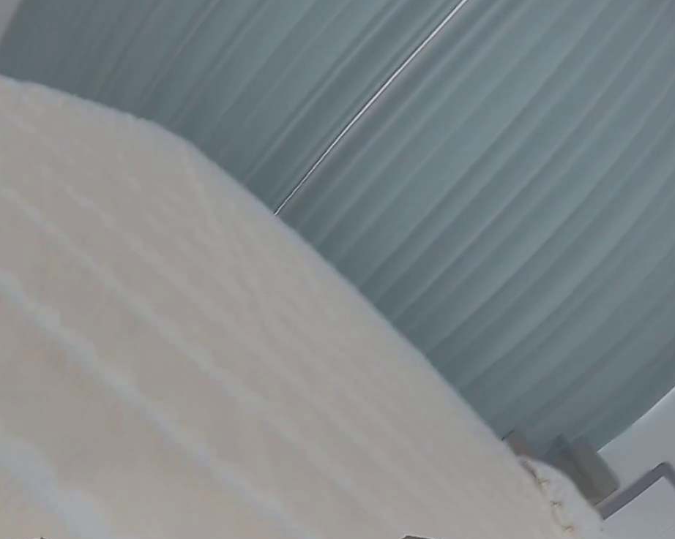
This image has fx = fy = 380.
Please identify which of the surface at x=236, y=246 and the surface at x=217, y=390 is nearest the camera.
the surface at x=217, y=390

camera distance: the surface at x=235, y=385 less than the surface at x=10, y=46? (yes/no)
yes

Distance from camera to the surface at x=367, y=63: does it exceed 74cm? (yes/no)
yes

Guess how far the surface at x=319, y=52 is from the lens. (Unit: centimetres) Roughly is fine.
roughly 133cm

